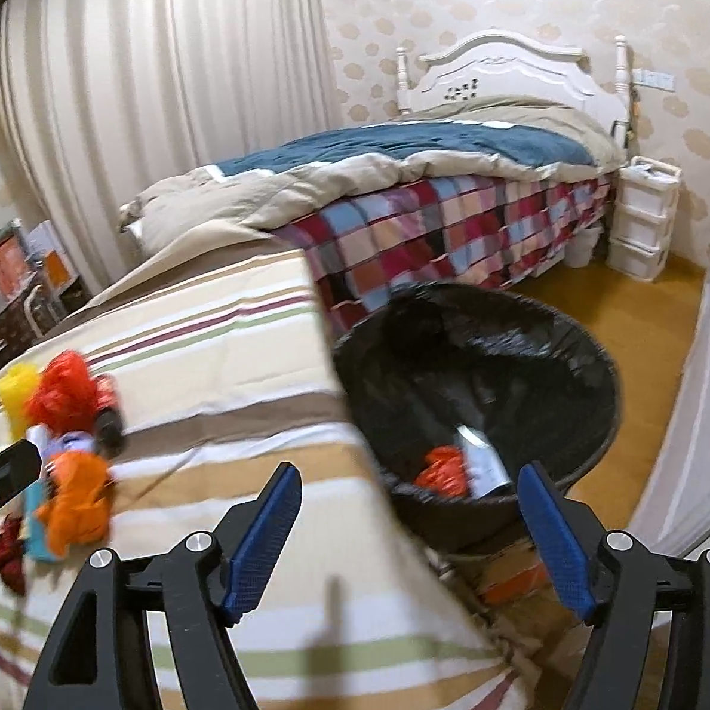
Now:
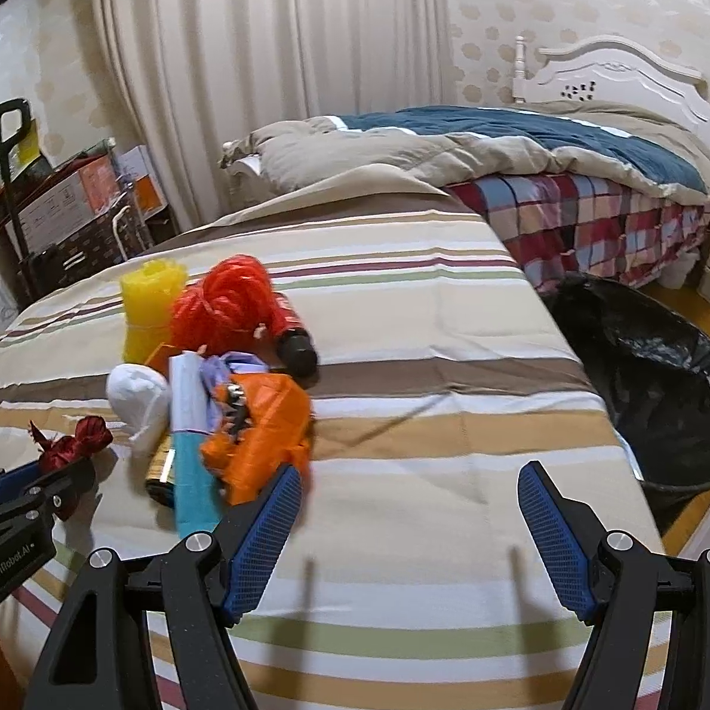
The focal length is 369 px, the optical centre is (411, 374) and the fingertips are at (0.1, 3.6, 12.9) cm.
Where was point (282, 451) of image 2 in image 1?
[71, 512]
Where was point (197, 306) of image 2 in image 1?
[37, 402]
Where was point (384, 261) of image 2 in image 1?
[195, 323]
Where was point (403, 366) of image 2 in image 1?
[180, 426]
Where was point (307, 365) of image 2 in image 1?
[112, 437]
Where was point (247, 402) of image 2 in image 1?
[54, 477]
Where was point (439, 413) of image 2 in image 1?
[191, 465]
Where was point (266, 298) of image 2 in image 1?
[83, 385]
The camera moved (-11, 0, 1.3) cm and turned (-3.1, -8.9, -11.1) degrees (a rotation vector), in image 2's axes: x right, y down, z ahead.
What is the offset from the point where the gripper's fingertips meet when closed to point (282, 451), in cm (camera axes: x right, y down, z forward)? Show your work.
Same point in image 1: (71, 512)
Lens distortion: too large to triangulate
Estimated depth ≈ 13.5 cm
Right of the camera ≈ -5.0 cm
Down from the camera ≈ 3.0 cm
From the fingertips = (right, down, depth) − fingertips = (-5.0, 3.0, 13.5) − (0.1, 3.6, 12.9) = (-5.1, -0.6, 0.6) cm
Is that point where the fingertips would close? no
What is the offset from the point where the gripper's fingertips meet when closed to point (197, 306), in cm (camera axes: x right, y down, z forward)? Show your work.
Same point in image 1: (37, 402)
Lens distortion: too large to triangulate
Estimated depth ≈ 18.0 cm
Right of the camera ≈ -12.0 cm
Down from the camera ≈ -3.8 cm
From the fingertips = (right, down, depth) − fingertips = (-12.0, -3.8, 18.0) − (0.1, 3.6, 12.9) = (-12.1, -7.4, 5.1) cm
Is that point where the fingertips would close? no
